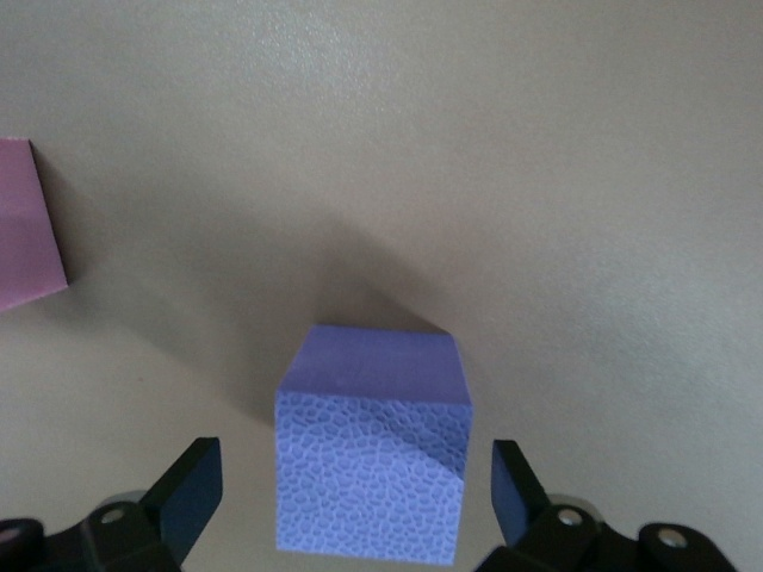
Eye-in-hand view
Operator: Is the purple block at <30, 259> rightward of where the gripper currently is?
a: Yes b: No
Robot: b
Operator: Teleop check — nudging the hand 40 mm forward, would it still be short of the purple block at <30, 259>?
a: No b: Yes
Robot: a
Operator: What up/down adjustment of the end effector, in its own frame, centers it on the purple block at <30, 259>?
a: down 73 mm b: up 73 mm
Robot: b
